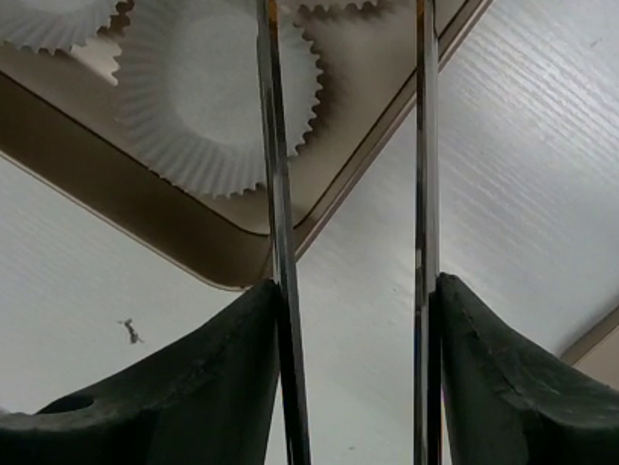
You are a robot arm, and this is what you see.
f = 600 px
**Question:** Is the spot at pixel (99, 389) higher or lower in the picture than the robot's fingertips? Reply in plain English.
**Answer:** In the picture, the spot at pixel (99, 389) appears lower than the robot's fingertips.

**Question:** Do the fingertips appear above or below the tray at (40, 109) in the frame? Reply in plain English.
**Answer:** In the frame, the fingertips are below the tray at (40, 109).

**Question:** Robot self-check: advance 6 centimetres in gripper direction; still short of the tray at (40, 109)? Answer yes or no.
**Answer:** yes

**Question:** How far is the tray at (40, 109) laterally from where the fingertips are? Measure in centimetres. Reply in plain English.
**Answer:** Compared with the fingertips, the tray at (40, 109) sits off to the side by 12 centimetres to the left.

